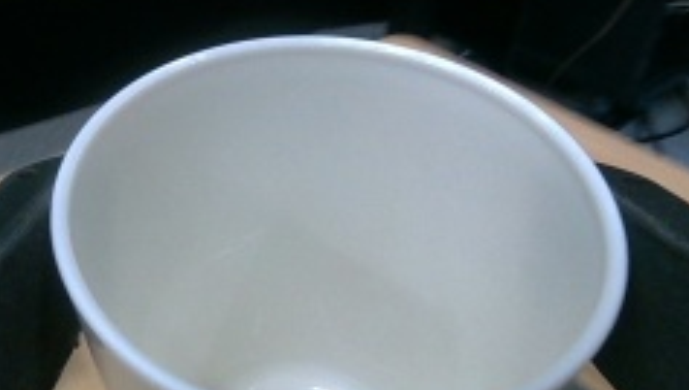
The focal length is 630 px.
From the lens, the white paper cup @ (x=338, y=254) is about 134 millimeters away.
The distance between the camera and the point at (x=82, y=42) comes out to 751 millimeters.
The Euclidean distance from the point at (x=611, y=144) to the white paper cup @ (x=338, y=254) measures 412 millimeters.
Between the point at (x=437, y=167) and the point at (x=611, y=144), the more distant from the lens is the point at (x=611, y=144).
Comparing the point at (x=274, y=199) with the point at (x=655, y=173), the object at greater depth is the point at (x=655, y=173).
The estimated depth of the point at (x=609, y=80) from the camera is 1457 millimeters.
